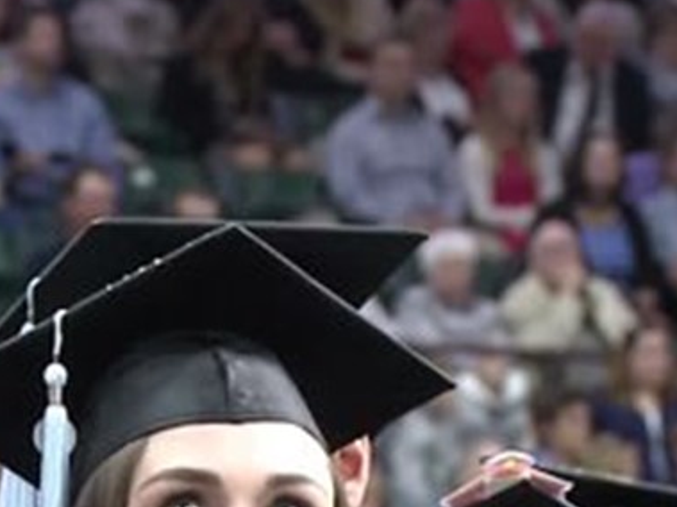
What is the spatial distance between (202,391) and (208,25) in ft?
31.3

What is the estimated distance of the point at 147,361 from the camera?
456 cm

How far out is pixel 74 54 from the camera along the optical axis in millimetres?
13888

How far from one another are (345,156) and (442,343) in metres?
1.62

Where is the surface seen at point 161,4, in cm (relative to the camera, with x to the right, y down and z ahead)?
(-60, -85, 1421)

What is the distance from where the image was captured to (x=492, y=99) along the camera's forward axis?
45.0ft

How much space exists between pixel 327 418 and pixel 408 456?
21.8 feet

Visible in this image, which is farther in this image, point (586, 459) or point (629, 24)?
point (629, 24)

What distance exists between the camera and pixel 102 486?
443 centimetres

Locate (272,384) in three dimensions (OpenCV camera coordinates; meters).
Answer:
(-0.07, 0.14, 4.54)

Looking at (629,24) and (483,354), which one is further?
(629,24)

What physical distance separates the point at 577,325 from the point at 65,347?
7908 millimetres

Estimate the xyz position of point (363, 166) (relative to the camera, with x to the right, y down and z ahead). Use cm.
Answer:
(8, -28, 1331)

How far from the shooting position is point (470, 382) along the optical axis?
38.2 ft

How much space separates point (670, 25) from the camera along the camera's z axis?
14679 mm

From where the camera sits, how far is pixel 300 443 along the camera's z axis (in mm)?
4441

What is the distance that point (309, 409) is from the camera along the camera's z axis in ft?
15.2

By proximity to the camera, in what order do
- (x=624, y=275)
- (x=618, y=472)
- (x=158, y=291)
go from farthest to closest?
(x=624, y=275) → (x=618, y=472) → (x=158, y=291)

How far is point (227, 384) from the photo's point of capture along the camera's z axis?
4494 mm

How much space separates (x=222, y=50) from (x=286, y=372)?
9366 millimetres

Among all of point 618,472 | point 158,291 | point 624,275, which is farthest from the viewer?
point 624,275

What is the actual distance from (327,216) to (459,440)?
75.5 inches

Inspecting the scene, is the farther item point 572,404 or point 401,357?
point 572,404
